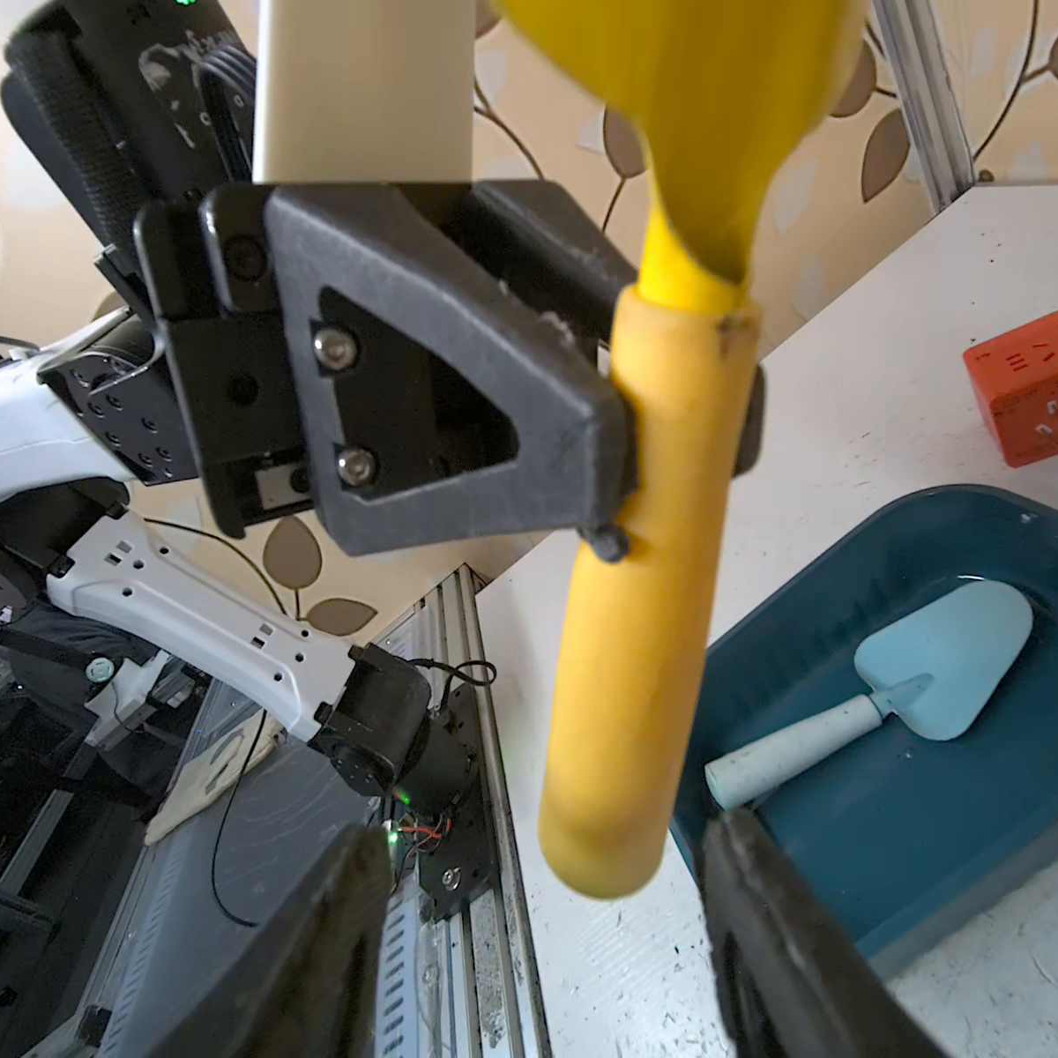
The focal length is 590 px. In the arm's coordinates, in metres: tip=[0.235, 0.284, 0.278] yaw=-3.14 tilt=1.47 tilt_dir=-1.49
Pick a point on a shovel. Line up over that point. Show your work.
Shovel: at (933, 666)
Going straight down, the gripper lands: below the image
Offset right in the image ≈ 0.088 m
Offset up in the image ≈ 0.181 m
Image right, in the arm's axes = (cos(yaw), sin(yaw)) = (cos(-3.14), sin(-3.14)) = (-1.000, -0.002)
Image up, in the arm's axes = (-sin(yaw), cos(yaw)) = (0.002, -1.000)
Move = offset right × image right + offset up × image up = 0.088 × (-1.000, -0.002) + 0.181 × (0.002, -1.000) = (-0.088, -0.181) m
New position = tip + move = (0.235, 0.284) + (-0.088, -0.181) = (0.147, 0.103) m
Length of the move = √((-0.088)² + (-0.181)²) = 0.201 m
Lined up to begin with (within 0.02 m)? 0.201 ≥ 0.02, so no
